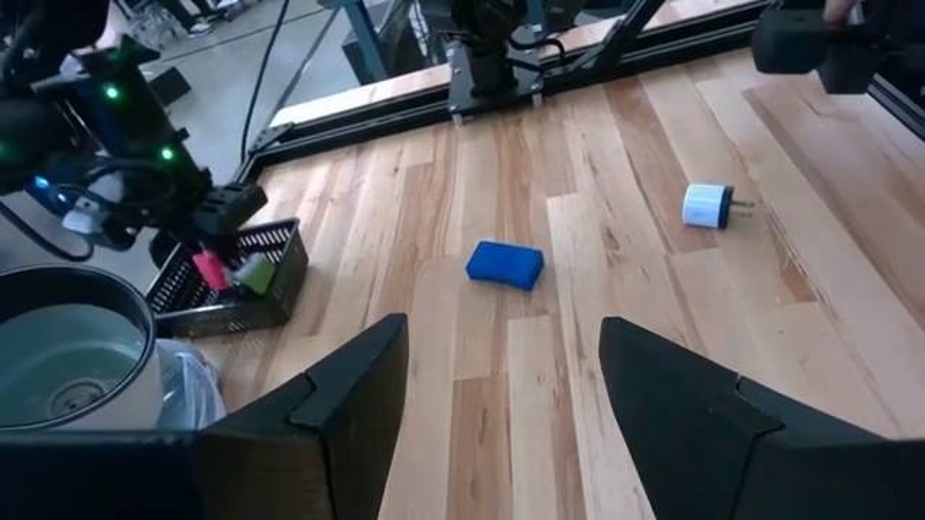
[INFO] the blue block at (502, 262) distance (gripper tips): 30.1 centimeters
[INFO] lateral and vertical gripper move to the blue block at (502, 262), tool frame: right: 2.1 centimeters; down: 8.3 centimeters
